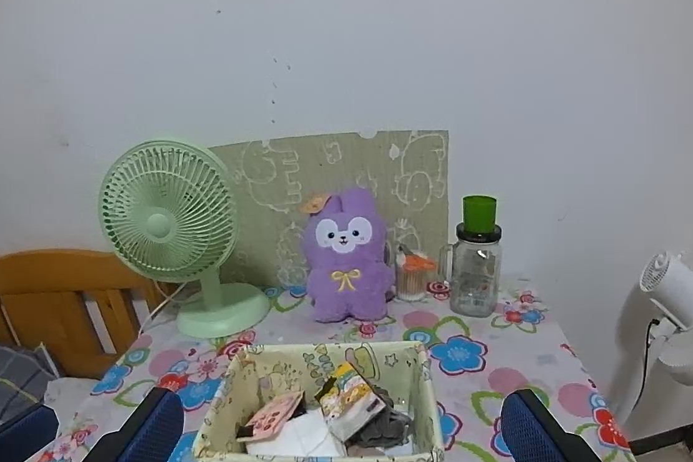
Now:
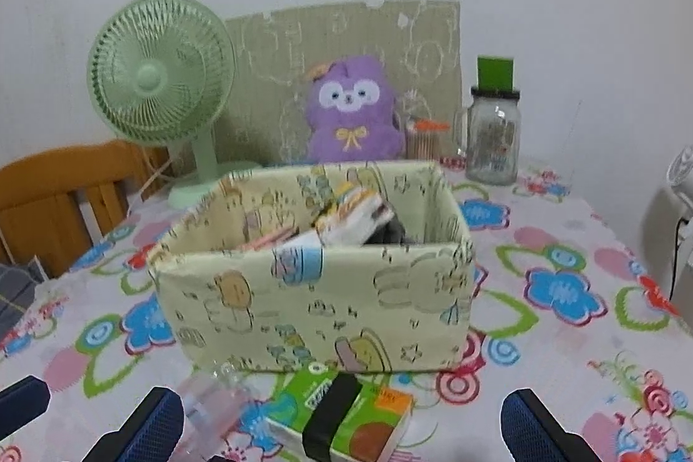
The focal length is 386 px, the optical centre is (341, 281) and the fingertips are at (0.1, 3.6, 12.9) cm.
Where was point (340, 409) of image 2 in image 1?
out of view
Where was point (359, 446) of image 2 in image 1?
out of view
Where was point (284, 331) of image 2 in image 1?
out of view
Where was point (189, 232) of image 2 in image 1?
[219, 415]
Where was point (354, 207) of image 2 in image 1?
[353, 402]
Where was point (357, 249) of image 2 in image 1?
[358, 457]
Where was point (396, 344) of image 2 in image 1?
out of view
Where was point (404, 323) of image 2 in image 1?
out of view
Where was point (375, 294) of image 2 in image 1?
out of view
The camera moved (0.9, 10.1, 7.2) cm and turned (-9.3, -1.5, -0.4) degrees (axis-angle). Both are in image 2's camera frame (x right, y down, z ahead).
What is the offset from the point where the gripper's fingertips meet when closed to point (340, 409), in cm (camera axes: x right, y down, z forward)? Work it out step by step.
Same point in image 1: out of view, so can't triangulate
Estimated depth ≈ 20.4 cm
Right of the camera ≈ -0.1 cm
Down from the camera ≈ 7.0 cm
From the fingertips = (right, down, depth) - fingertips = (-0.1, 7.0, 20.4) - (0.1, 3.6, 12.9) = (-0.2, 3.4, 7.5) cm
If I closed now, would that point be between the fingertips? no
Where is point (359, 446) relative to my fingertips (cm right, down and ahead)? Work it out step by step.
Same point in image 1: out of view, so can't triangulate
Estimated depth ≈ 18.1 cm
Right of the camera ≈ 0.9 cm
Down from the camera ≈ 8.3 cm
From the fingertips = (right, down, depth) - fingertips = (0.9, 8.3, 18.1) - (0.1, 3.6, 12.9) = (0.8, 4.7, 5.2) cm
If I closed now, would that point be between the fingertips? no
